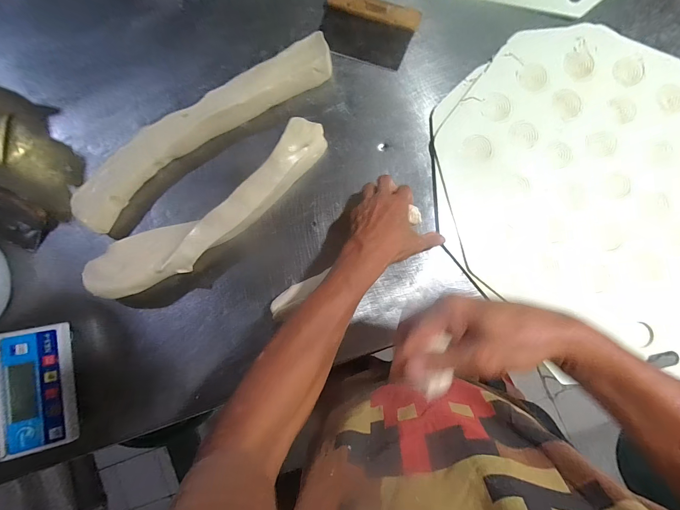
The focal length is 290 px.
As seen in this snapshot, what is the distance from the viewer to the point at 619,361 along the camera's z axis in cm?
21.4

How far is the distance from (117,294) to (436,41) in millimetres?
611

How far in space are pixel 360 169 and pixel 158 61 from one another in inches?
15.07

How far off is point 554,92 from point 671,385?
41.1 centimetres

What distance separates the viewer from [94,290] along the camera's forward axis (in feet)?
1.44

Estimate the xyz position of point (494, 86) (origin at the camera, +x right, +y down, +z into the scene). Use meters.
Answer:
(0.231, -0.252, 0.441)

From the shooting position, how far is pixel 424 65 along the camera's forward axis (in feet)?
1.50

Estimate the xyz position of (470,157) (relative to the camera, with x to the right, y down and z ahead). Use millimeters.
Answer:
(194, -145, 439)

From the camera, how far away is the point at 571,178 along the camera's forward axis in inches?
17.02

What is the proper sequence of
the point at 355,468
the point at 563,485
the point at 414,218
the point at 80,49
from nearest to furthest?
the point at 563,485 < the point at 355,468 < the point at 414,218 < the point at 80,49

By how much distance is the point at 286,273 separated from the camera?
468 mm

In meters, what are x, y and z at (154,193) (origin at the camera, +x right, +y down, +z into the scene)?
(-0.303, -0.100, 0.482)

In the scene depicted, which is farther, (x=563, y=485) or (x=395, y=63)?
(x=395, y=63)

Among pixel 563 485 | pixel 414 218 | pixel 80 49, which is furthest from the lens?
pixel 80 49

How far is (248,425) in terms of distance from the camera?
231mm

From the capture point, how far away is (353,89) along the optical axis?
18.59 inches

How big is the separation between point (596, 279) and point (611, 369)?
0.943 feet

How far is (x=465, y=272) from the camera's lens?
1.438ft

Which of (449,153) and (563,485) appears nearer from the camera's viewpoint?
(563,485)

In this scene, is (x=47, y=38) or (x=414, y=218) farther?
(x=47, y=38)

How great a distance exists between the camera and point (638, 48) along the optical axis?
429 mm

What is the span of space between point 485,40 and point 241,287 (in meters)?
0.54

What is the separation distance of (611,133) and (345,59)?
0.41 metres
